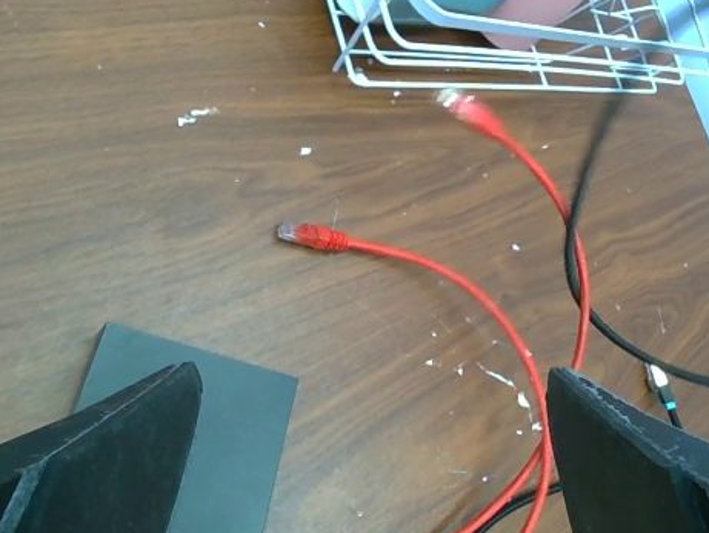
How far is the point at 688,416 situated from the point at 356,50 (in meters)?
0.424

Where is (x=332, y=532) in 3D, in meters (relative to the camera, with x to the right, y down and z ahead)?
(-0.012, 0.149, 0.334)

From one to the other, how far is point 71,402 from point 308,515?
0.445ft

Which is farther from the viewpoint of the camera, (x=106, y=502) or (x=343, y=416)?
(x=343, y=416)

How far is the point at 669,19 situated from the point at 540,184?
404 mm

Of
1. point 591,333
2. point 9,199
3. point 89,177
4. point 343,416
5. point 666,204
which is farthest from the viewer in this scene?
point 666,204

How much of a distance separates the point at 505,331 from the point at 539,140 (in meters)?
0.182

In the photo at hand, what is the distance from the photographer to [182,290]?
0.331 metres

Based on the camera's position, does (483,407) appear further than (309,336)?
Yes

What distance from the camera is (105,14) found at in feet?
1.157

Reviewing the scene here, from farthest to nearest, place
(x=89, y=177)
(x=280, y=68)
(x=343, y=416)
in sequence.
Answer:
(x=280, y=68) > (x=343, y=416) > (x=89, y=177)

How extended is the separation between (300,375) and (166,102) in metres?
0.175

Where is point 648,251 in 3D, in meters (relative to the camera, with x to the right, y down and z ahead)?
(0.279, -0.014, 0.548)

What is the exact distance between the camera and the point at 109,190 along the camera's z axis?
12.89 inches

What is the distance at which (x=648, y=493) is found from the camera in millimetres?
85

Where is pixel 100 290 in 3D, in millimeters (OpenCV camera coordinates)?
(-127, 12, 312)

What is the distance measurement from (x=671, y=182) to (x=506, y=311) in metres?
0.296

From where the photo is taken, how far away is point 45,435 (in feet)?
0.330

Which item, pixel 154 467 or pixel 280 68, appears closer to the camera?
pixel 154 467

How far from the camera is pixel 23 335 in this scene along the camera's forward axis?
11.45 inches

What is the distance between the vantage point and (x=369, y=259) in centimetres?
39.4

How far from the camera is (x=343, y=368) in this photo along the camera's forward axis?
0.364 meters

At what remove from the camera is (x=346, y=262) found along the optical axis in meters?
0.385
